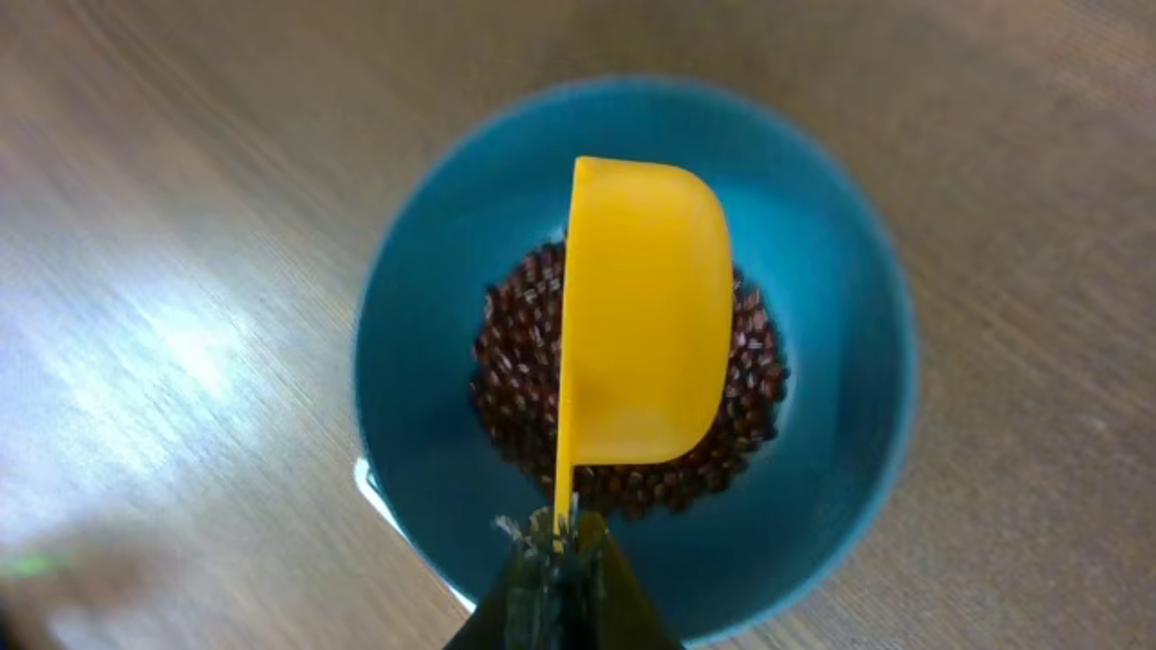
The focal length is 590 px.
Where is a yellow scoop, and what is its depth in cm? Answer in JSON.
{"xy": [647, 244], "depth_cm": 10.5}
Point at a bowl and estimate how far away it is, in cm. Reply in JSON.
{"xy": [728, 558], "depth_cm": 18.9}
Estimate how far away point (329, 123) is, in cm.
33.4
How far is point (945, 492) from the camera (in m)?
0.23
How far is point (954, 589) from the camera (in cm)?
23.0
